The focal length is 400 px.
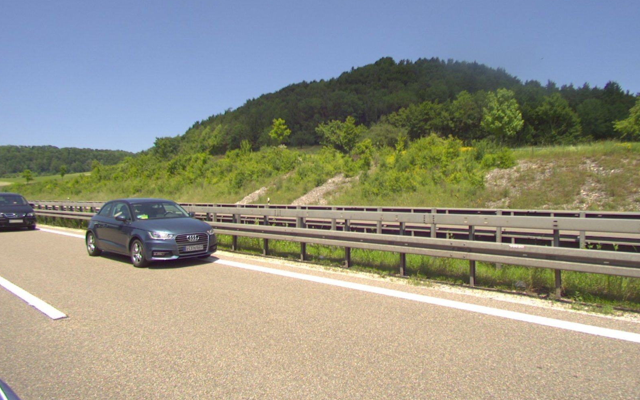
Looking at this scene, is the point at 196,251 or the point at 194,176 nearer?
the point at 196,251

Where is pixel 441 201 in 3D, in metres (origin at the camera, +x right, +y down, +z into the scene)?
(9.39, 0.11, 31.27)

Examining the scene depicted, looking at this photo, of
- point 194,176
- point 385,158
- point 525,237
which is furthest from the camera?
point 194,176

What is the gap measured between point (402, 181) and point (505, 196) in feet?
28.1

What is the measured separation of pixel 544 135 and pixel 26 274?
82.1 metres

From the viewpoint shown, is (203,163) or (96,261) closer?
(96,261)

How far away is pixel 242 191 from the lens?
166 ft

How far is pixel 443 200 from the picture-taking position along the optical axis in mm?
31387

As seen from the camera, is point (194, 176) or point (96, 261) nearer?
point (96, 261)

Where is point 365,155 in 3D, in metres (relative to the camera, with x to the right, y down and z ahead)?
(5.25, -4.99, 46.67)

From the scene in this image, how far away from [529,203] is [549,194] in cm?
158

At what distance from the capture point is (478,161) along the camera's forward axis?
118 feet

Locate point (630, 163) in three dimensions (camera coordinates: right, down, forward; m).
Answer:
(21.43, -2.44, 27.81)

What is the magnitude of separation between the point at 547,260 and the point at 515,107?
35.5 meters

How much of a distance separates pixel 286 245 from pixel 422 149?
32826 millimetres

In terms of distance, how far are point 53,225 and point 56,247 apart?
11719 mm

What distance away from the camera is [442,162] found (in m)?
35.7

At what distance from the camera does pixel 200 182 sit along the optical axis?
60263 mm

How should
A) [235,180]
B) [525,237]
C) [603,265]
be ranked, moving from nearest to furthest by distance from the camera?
[603,265]
[525,237]
[235,180]

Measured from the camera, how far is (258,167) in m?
54.4

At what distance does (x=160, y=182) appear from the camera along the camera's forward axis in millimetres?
72785

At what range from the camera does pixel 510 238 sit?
7.62m

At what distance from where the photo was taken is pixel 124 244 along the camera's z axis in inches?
341
